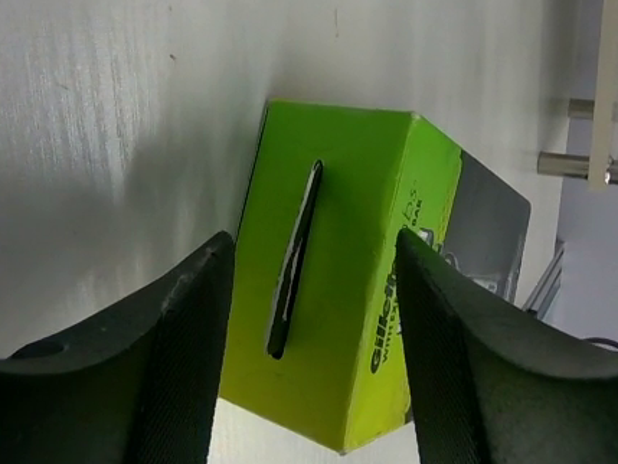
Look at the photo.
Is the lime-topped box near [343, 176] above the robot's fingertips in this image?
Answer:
Yes
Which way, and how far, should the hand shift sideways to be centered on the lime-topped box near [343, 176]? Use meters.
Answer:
0.010 m to the right
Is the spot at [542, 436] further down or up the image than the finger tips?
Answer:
Down
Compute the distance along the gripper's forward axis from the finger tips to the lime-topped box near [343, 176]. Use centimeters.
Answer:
Approx. 2.4 cm
